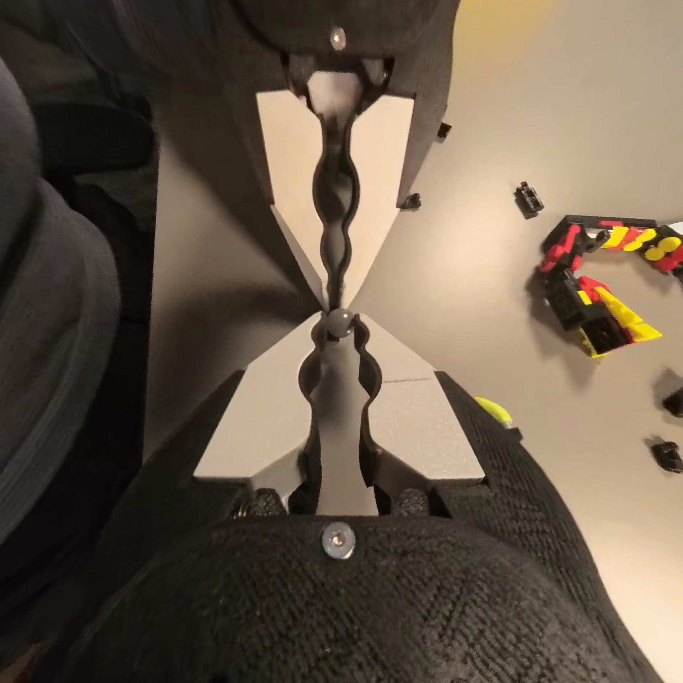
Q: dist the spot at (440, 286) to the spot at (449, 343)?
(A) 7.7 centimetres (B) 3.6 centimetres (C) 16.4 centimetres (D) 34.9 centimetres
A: B
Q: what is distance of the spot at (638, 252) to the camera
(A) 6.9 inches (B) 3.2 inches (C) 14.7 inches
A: A
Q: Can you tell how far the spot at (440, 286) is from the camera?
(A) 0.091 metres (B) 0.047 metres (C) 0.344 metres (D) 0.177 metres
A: D
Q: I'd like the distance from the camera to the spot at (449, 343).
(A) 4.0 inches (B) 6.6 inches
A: B
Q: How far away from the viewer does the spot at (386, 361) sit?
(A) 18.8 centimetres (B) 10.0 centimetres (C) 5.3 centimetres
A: B
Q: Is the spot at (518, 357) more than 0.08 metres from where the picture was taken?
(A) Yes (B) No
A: A
